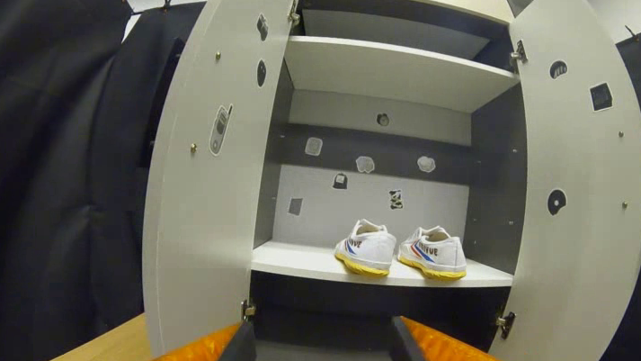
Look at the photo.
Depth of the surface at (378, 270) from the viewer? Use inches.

16.3 in

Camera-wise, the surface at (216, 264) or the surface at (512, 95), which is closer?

The surface at (216, 264)

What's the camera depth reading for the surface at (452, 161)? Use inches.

28.4 in

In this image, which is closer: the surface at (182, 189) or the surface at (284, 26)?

The surface at (182, 189)

